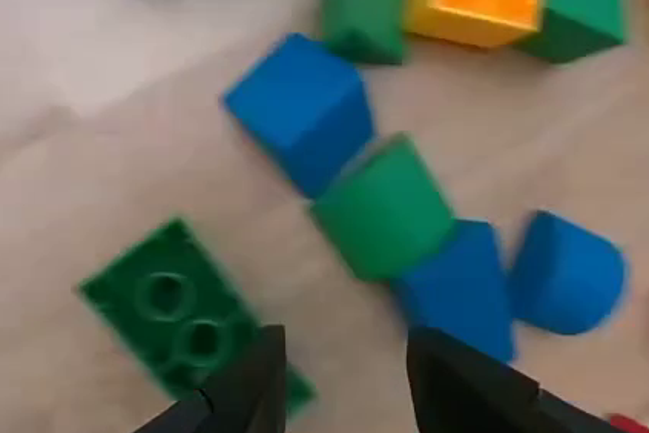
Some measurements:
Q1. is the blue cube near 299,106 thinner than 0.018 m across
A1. no

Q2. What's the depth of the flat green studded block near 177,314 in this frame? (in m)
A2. about 0.130 m

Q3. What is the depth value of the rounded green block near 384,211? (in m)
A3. about 0.142 m

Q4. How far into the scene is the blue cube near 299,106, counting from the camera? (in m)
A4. about 0.133 m

